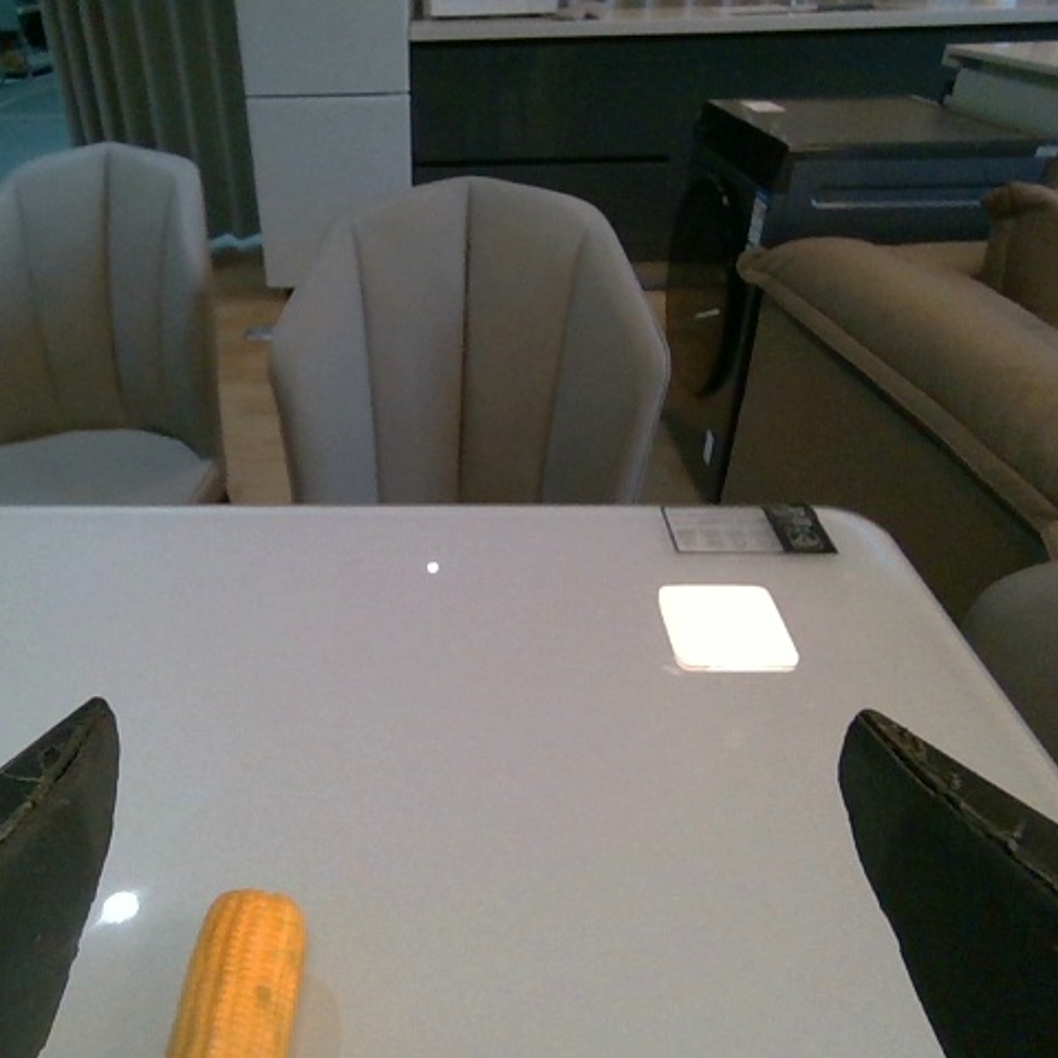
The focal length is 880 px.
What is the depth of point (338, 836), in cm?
50.9
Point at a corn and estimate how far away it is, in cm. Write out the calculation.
Location: (236, 1012)
Edge pixels: (187, 969), (298, 989)
Span in the image = sqrt((298 - 187)**2 + (989 - 969)**2) = 113 px
Actual span ~ 5.0 cm
Distance from the camera = focal length * actual span / span in the image = 880 * 5.0 / 113 = 38.9 cm
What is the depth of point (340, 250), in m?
1.020
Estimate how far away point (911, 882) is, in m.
0.087
